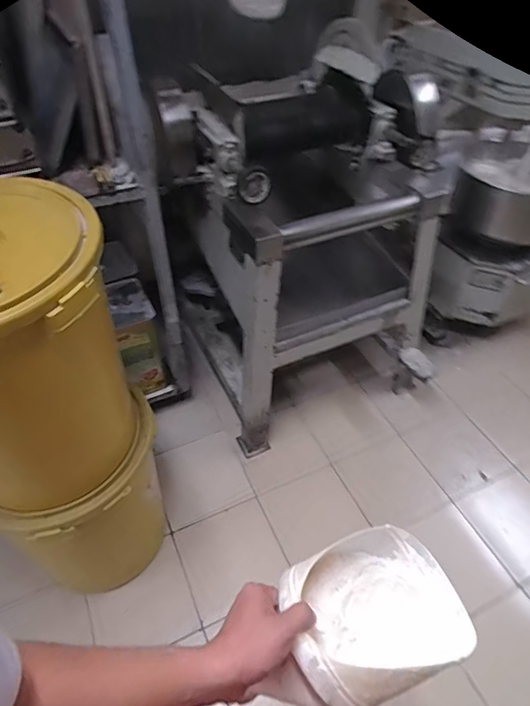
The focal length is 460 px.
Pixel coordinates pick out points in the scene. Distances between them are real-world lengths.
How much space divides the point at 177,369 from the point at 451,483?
107.5cm

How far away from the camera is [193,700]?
0.428 m

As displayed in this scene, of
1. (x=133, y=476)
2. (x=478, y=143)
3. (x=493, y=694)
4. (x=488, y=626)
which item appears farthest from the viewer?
(x=478, y=143)

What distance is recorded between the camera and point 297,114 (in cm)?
167.0

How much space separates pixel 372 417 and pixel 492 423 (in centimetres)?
49.6

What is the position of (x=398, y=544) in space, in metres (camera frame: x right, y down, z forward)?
(0.169, 0.242, 0.586)

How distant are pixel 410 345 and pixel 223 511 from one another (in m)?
0.911

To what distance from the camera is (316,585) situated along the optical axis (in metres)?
0.561

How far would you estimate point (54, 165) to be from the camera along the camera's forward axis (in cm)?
124.2

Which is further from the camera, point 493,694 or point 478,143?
point 478,143

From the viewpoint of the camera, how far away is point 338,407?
185.2 cm

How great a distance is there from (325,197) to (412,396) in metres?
0.943

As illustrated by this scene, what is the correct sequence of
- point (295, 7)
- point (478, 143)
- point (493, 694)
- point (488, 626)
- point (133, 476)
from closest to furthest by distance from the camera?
point (133, 476)
point (493, 694)
point (488, 626)
point (295, 7)
point (478, 143)

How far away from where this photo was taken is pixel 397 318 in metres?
1.683

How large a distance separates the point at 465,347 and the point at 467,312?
192 millimetres

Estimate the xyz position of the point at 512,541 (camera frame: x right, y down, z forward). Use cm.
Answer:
(81.2, 61.8, 151.5)

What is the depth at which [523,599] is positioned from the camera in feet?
4.568

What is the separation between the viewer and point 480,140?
1.953m

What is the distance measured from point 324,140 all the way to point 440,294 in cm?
83.1

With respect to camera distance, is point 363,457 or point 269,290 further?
point 363,457

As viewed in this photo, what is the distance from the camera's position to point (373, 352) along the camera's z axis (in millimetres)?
2136

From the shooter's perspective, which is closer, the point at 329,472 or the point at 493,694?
the point at 493,694

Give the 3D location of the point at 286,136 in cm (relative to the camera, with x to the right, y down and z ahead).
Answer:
(7.8, -79.4, 168.9)
